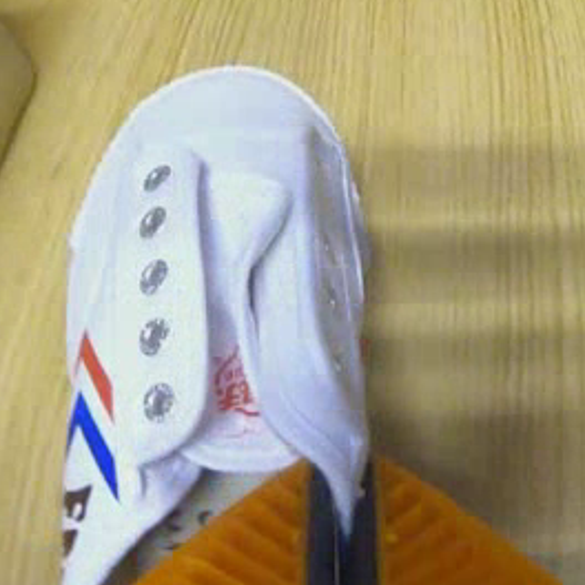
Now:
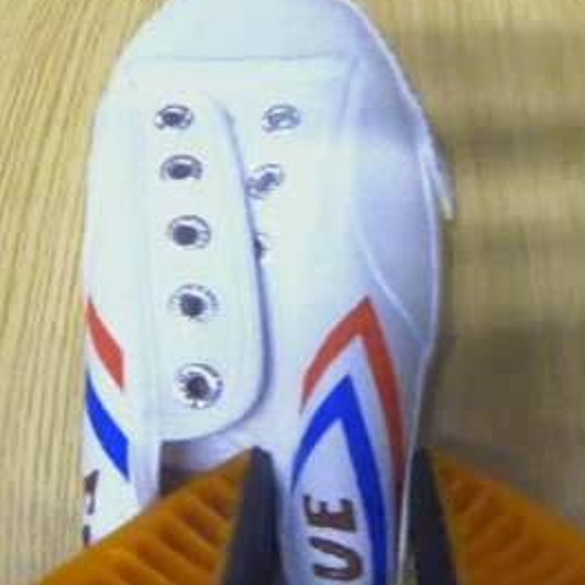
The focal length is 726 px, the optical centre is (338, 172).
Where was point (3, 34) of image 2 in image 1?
[457, 194]
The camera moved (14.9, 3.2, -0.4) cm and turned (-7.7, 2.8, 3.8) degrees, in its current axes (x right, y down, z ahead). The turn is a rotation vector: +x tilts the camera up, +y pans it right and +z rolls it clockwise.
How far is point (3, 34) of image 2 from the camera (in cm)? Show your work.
Same point in image 1: (457, 194)
Lens distortion: too large to triangulate
Estimated depth ≈ 24.0 cm
